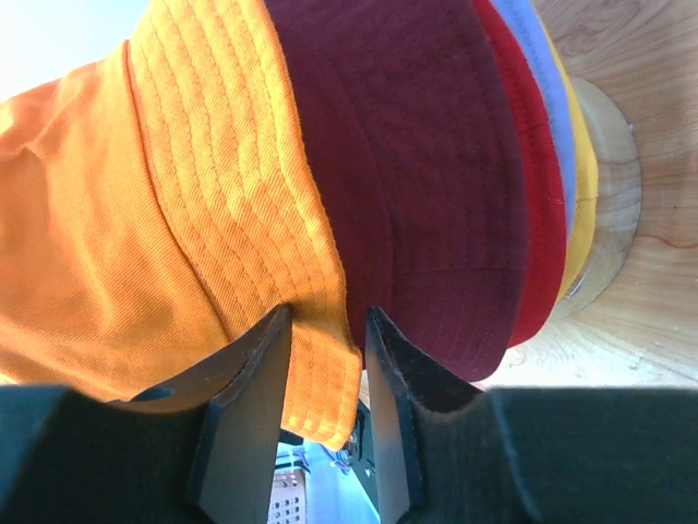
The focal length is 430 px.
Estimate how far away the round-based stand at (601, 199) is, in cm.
22.8
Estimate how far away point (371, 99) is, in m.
0.149
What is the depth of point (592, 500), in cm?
2.8
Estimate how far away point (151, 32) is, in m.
0.129
